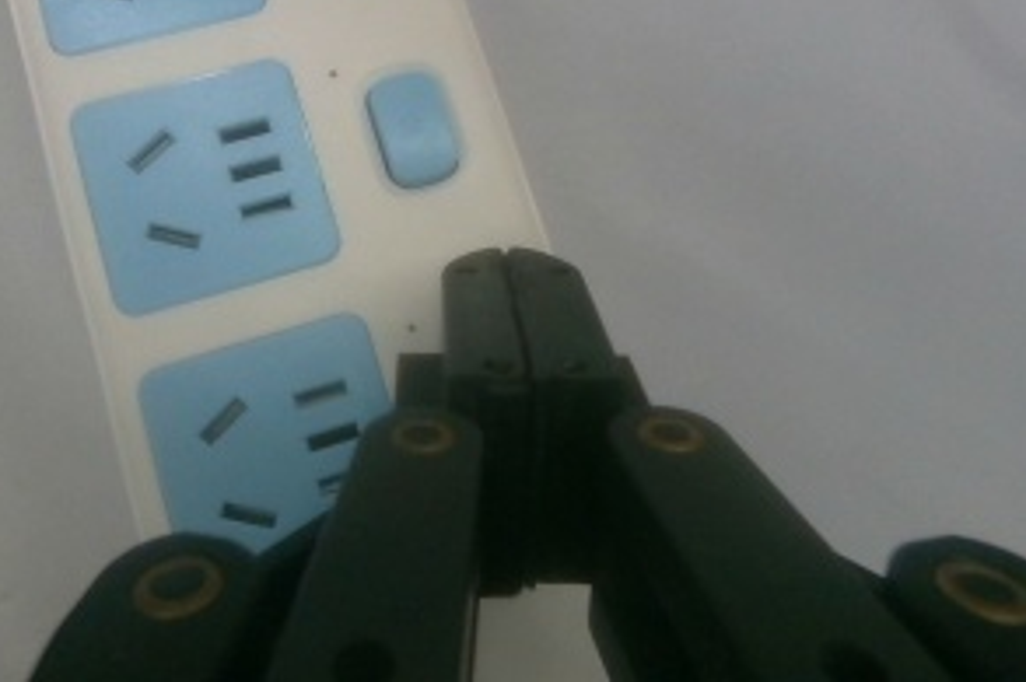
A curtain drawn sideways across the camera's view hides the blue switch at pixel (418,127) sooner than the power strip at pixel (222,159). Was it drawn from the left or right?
Right
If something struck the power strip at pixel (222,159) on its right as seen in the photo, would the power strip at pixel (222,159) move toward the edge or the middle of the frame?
The edge
